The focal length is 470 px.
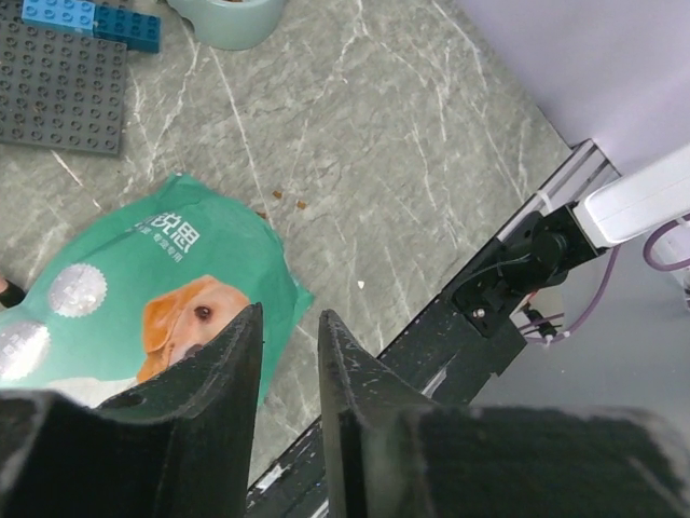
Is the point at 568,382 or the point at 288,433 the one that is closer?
the point at 288,433

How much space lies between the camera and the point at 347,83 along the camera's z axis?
59.9 centimetres

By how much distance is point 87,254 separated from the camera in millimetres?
338

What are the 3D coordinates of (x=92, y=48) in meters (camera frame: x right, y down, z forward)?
(-0.260, -0.216, 0.457)

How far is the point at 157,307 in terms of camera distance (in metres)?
0.35

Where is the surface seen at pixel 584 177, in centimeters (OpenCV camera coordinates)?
(36.3, -12.4, 73.4)

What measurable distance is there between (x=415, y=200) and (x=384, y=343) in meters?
0.19

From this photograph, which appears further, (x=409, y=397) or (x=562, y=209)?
(x=562, y=209)

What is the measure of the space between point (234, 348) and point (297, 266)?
0.41 meters

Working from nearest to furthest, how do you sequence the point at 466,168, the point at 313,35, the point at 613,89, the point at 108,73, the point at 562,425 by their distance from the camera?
1. the point at 562,425
2. the point at 108,73
3. the point at 313,35
4. the point at 466,168
5. the point at 613,89

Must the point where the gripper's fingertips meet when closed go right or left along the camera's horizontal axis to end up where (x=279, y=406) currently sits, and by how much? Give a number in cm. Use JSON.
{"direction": "left", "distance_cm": 5.0}

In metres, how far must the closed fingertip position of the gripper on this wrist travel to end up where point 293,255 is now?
0.37

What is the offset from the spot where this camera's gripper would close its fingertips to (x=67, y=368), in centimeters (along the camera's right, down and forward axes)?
(-17.5, 5.7, 15.8)

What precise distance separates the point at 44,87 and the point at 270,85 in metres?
0.24

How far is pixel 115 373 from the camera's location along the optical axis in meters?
0.32

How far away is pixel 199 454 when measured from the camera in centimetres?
6.8

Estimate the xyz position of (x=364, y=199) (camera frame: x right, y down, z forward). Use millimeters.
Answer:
(23, -72, 568)

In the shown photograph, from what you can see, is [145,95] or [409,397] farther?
[145,95]

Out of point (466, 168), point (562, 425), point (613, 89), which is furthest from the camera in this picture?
point (613, 89)

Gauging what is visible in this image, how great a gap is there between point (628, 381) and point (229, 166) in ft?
1.99

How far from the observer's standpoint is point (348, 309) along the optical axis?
527 millimetres

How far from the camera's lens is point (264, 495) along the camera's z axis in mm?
444

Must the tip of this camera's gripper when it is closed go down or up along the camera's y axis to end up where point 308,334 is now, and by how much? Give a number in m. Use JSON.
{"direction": "down", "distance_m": 0.062}

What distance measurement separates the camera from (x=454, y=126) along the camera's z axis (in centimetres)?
65.4

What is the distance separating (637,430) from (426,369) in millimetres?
528

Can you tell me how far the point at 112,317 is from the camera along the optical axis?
32.9 centimetres

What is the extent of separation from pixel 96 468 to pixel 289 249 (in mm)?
475
